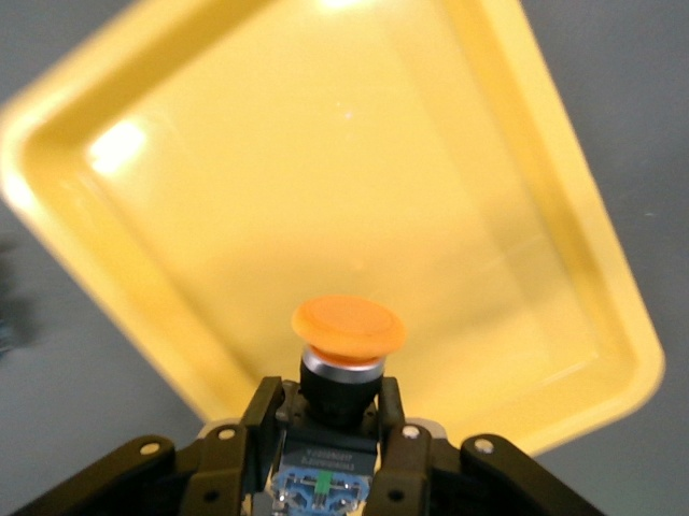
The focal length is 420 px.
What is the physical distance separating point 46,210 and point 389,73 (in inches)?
7.63

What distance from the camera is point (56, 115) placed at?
20.4cm

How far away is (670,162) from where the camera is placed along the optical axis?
0.234m

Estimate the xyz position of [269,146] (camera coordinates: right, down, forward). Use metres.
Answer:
(-0.043, -0.063, 0.231)

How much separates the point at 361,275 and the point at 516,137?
11.7 cm

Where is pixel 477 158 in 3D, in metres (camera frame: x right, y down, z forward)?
(0.072, -0.056, 0.232)

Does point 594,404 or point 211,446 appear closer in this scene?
point 211,446

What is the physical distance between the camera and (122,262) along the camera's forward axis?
241 millimetres

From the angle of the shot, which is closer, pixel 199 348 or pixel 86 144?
pixel 86 144

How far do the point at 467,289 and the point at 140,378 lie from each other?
23.2cm

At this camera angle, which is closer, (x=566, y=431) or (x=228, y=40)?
(x=228, y=40)

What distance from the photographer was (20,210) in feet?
0.709

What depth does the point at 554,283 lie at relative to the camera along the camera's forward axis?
10.11 inches

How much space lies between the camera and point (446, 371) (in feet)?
0.920

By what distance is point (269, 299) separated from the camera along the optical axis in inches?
10.37

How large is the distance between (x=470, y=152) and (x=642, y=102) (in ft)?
0.311

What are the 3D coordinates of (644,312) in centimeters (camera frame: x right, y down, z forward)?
(17.2, 3.1, 23.9)

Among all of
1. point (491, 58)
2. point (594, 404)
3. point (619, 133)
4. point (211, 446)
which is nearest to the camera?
point (211, 446)

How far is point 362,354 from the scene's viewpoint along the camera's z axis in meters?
0.129

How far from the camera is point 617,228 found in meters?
0.248

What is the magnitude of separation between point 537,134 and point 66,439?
1.250 ft

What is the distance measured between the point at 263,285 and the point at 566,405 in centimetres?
21.1

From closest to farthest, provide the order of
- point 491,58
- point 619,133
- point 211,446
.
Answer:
1. point 211,446
2. point 491,58
3. point 619,133
